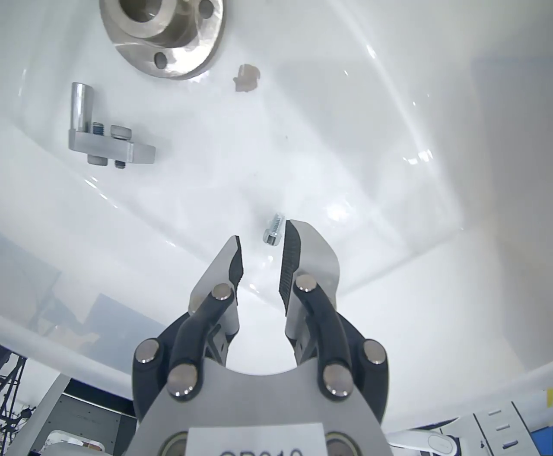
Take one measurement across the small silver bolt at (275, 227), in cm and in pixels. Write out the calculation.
Actual size ≈ 2.5 cm
Endpoints: (268, 244), (282, 214)
Apparent size = √((282 − 268)² + (244 − 214)²) = 33 px
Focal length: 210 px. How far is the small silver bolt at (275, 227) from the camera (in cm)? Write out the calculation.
Depth = focal length × actual size ÷ apparent size = 210 × 2.5 ÷ 33 = 15.9 cm
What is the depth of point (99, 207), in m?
0.156
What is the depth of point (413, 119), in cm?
11.2
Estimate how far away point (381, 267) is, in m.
0.180
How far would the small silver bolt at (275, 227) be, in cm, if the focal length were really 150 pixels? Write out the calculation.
Depth = focal length × actual size ÷ apparent size = 150 × 2.5 ÷ 33 = 11.4 cm
